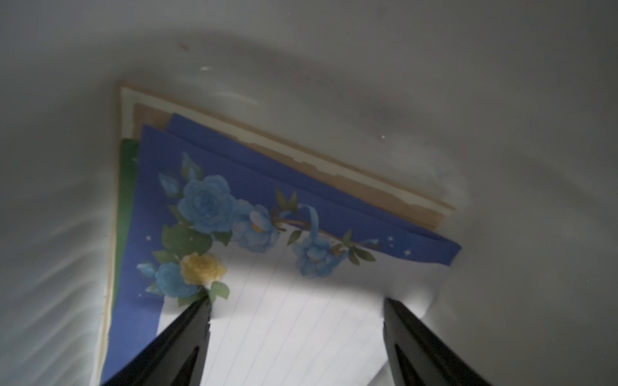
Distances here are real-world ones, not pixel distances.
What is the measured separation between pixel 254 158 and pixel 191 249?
46 mm

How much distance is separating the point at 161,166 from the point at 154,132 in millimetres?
12

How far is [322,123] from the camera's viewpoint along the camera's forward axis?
81mm

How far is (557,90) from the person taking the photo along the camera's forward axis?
0.276 feet

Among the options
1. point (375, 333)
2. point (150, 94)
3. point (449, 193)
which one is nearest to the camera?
point (150, 94)

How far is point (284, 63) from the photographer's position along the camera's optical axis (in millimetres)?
73

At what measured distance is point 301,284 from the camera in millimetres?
101

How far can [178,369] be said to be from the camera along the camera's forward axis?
0.225 feet

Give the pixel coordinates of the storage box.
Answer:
[501, 133]

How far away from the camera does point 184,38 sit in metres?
0.065

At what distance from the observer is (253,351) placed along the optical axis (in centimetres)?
11.3

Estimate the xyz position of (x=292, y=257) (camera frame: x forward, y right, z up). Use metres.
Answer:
(0.096, -0.003, -0.028)

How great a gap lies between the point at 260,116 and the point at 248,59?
17 millimetres

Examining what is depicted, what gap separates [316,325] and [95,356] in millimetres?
118

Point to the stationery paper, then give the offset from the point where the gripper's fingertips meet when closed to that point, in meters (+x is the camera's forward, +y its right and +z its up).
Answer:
[207, 207], offset (-0.008, -0.038, 0.044)

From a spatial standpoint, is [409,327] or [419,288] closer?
[409,327]

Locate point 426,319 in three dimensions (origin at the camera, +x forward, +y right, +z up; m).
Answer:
(0.114, 0.067, -0.065)

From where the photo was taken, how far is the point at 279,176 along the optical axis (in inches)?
3.37
